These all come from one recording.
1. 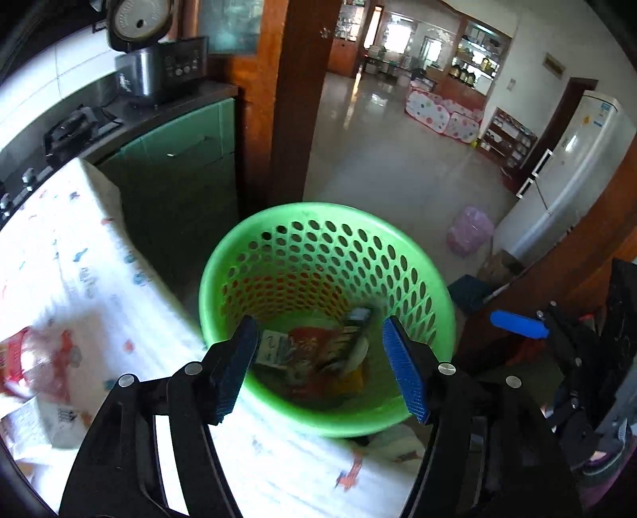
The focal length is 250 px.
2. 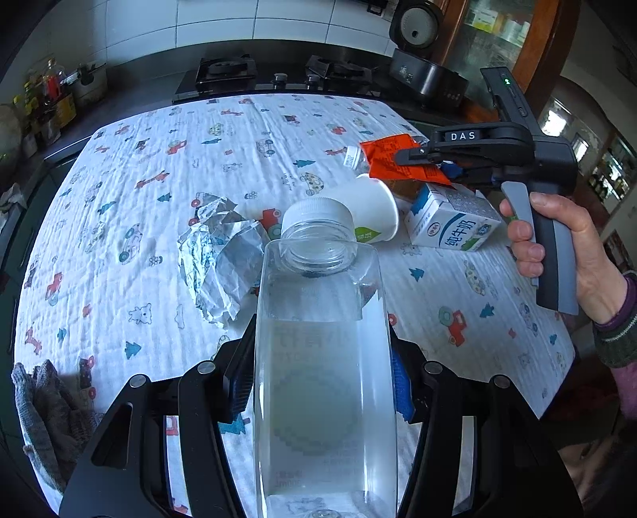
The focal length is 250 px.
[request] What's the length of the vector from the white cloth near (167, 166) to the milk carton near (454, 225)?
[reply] roughly 386 mm
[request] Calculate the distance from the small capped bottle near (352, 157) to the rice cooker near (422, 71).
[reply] roughly 737 mm
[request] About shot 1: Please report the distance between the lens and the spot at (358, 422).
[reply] roughly 157 mm
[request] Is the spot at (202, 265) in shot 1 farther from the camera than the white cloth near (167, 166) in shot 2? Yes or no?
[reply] yes
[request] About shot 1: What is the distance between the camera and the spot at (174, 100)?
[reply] roughly 511 mm
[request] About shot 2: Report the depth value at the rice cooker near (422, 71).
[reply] roughly 650 mm
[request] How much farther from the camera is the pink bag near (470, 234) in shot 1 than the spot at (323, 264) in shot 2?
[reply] 1197 mm
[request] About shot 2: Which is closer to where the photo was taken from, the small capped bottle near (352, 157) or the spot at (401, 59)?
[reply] the small capped bottle near (352, 157)
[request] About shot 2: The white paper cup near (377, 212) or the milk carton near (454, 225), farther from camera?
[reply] the milk carton
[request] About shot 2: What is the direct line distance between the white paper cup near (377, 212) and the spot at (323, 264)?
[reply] roughly 125 mm
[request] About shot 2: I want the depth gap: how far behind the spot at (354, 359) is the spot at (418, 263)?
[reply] roughly 174 mm
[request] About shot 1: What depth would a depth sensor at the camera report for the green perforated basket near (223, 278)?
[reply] roughly 233 mm
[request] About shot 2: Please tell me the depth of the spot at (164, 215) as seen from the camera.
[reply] roughly 239 mm
